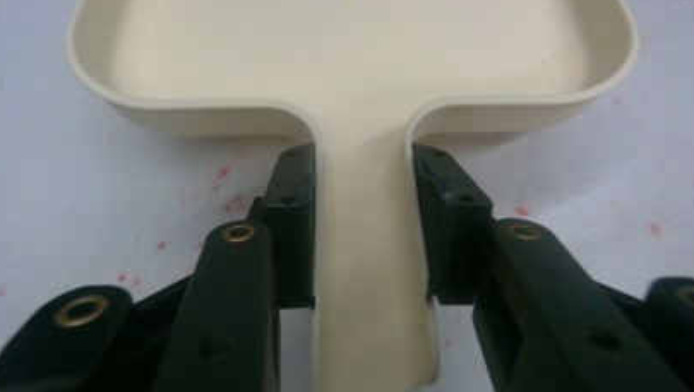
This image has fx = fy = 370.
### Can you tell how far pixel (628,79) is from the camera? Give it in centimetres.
15.6 centimeters.

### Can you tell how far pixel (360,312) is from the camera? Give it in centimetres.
9.0 centimeters.

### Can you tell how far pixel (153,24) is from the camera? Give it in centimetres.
12.2 centimeters.

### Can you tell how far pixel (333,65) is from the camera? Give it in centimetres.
12.0 centimeters.

